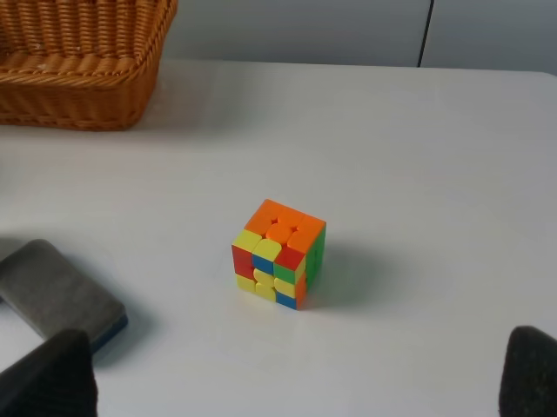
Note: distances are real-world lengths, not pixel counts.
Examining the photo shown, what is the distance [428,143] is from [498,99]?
0.119 meters

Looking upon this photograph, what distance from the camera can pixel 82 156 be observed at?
21.48 inches

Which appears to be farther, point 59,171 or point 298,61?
point 298,61

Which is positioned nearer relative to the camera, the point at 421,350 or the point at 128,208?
the point at 421,350

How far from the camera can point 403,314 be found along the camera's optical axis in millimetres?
418

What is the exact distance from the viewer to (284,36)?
0.746 meters

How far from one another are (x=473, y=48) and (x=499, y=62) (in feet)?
0.155

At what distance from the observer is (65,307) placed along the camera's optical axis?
0.394 m

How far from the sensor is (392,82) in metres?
0.630

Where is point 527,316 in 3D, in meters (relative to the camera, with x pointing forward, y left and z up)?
(0.416, -0.197, -0.082)

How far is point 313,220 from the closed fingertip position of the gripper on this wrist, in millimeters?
290

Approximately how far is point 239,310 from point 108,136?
264mm

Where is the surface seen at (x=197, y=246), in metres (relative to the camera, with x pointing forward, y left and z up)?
(0.466, 0.071, -0.030)

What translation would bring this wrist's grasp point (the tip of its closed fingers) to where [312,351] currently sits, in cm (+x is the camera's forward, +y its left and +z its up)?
(27.7, -2.2, -7.4)

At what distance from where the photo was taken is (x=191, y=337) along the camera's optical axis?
406mm

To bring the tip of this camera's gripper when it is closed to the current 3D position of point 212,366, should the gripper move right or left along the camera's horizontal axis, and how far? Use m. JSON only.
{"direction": "left", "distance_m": 0.052}

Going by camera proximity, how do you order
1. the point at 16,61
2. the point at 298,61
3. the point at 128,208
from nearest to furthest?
the point at 128,208 → the point at 16,61 → the point at 298,61

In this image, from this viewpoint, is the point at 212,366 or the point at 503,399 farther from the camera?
the point at 212,366

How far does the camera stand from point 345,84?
0.627 meters

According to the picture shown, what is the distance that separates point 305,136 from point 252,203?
11.2 cm

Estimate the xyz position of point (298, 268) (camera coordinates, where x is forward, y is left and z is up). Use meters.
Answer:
(0.381, -0.016, -0.041)

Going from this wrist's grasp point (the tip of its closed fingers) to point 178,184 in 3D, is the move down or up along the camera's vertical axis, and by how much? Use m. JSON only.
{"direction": "up", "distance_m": 0.058}

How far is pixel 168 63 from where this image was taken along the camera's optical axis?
2.165 ft

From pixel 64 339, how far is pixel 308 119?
501 mm

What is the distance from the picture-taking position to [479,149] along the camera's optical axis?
54.7 centimetres

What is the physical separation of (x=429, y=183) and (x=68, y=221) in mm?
345

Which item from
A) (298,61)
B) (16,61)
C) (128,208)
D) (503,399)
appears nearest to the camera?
(503,399)
